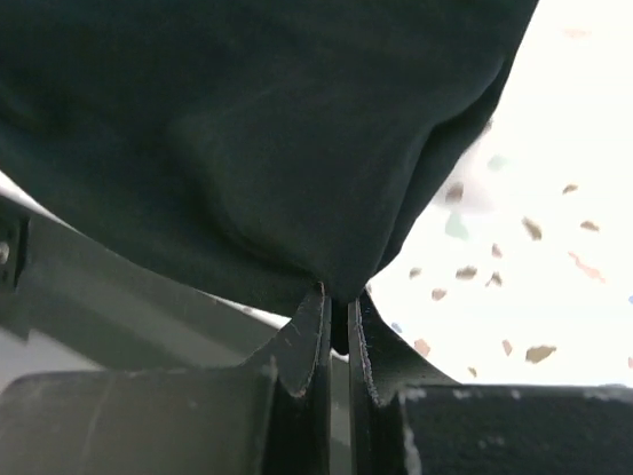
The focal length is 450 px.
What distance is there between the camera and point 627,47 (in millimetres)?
225

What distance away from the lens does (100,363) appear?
398 millimetres

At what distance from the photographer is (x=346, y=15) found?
247mm

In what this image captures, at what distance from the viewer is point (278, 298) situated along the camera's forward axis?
7.04 inches

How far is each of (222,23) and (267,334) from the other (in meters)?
0.210

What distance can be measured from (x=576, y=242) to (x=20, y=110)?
29.8cm

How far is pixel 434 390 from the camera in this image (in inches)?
1.29

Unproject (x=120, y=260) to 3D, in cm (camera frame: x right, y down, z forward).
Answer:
(-15.7, 1.8, 37.1)

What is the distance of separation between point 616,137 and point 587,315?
0.104m

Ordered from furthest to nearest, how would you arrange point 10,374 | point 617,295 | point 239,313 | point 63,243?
point 10,374, point 63,243, point 239,313, point 617,295

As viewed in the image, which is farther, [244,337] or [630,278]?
[244,337]

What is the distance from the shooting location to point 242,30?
0.821ft

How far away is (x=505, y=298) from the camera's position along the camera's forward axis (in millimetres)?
274

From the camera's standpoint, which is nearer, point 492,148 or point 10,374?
point 492,148

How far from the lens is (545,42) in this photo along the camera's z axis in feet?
0.780

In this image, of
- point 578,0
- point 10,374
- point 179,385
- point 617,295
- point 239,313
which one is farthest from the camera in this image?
point 10,374

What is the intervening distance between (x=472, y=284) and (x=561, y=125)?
0.350ft

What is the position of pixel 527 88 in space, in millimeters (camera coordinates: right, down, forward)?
(119, -84, 246)

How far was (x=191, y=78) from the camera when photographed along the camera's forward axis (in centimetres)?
23.9

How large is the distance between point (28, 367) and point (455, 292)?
15.61 inches

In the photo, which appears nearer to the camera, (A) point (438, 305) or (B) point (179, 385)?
(B) point (179, 385)

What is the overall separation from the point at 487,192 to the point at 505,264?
46mm

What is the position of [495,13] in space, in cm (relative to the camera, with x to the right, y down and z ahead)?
(9.6, -12.1, 23.5)
